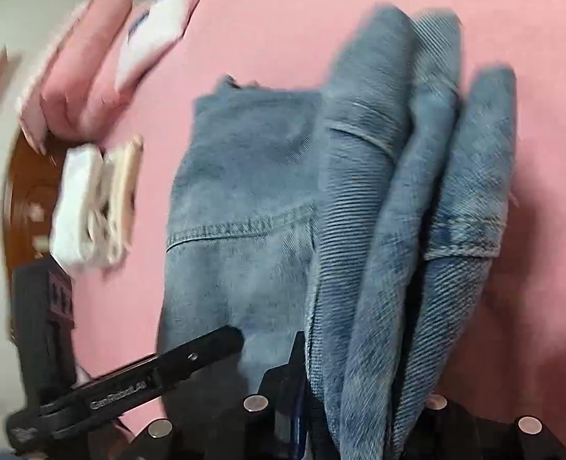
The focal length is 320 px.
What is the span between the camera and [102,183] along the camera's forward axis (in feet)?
2.704

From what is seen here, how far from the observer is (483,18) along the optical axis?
9.05 inches

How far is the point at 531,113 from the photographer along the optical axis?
0.202 metres

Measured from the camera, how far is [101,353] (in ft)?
2.829

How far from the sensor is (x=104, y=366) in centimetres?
84.1

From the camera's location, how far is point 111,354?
0.797m

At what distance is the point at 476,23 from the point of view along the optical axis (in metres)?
0.236
